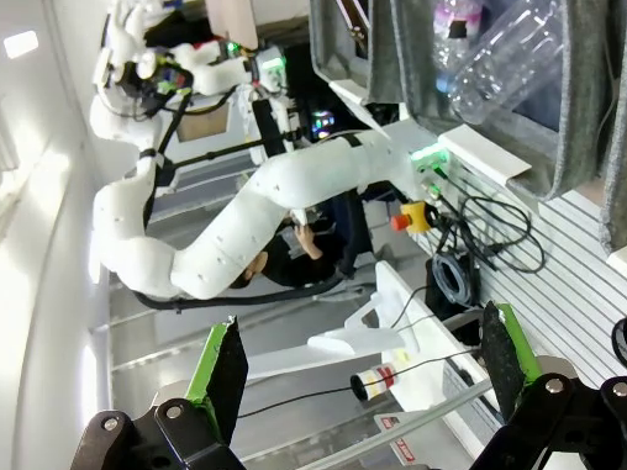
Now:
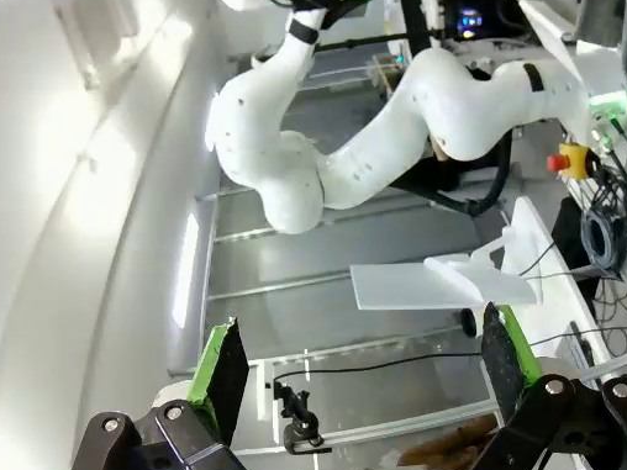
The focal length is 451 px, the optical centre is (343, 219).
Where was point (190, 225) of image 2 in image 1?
[87, 355]
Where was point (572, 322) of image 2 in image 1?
[447, 358]
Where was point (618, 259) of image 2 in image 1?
[475, 291]
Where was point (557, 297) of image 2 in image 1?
[429, 340]
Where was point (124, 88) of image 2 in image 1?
[10, 221]
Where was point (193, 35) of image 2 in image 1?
[69, 166]
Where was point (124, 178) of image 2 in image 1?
[17, 311]
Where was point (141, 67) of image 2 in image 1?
[24, 200]
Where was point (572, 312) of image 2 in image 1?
[444, 350]
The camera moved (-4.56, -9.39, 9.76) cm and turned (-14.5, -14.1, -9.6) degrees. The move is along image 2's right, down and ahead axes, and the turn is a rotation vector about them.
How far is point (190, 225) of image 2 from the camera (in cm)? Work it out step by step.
Match in image 1: (87, 355)
Lens distortion: too large to triangulate
Depth ≈ 330.0 cm
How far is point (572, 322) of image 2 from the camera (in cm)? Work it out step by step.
Match in image 1: (447, 358)
Lens distortion: too large to triangulate
Depth ≈ 87.6 cm
